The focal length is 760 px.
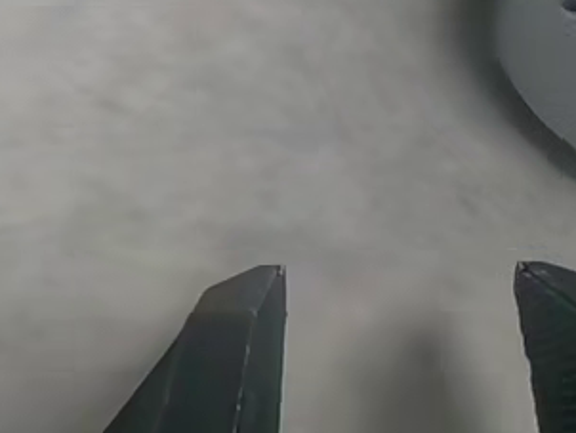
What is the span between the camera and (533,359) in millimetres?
103

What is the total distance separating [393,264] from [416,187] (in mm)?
19

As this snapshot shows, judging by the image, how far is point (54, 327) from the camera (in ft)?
0.347

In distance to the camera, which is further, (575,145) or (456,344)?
(575,145)

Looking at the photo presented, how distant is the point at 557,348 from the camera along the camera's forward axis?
9.2 cm

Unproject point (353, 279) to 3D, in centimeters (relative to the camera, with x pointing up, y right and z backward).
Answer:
(-1.0, 1.0, -11.7)

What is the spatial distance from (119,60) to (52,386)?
69 mm

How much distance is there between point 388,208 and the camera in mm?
128

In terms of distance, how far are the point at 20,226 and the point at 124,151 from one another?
22 millimetres

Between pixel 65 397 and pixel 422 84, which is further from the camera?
pixel 422 84

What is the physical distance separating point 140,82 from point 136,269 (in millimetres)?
44

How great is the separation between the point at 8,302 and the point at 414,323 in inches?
2.33

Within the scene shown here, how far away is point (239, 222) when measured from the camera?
122 millimetres

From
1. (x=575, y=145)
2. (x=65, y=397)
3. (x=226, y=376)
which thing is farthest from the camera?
(x=575, y=145)

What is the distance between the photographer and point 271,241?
0.120 m

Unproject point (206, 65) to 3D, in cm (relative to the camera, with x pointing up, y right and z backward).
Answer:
(2.9, -1.6, -14.7)

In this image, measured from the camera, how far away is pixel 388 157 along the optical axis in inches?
5.37

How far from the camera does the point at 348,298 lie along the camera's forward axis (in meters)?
0.114

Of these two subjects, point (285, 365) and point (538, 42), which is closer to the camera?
point (285, 365)

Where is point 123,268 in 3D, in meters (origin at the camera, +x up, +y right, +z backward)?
(-0.008, -0.025, -0.114)

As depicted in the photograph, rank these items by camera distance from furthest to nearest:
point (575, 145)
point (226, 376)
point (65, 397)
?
1. point (575, 145)
2. point (65, 397)
3. point (226, 376)

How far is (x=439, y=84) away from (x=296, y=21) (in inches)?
1.31

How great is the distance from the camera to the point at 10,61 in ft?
0.463
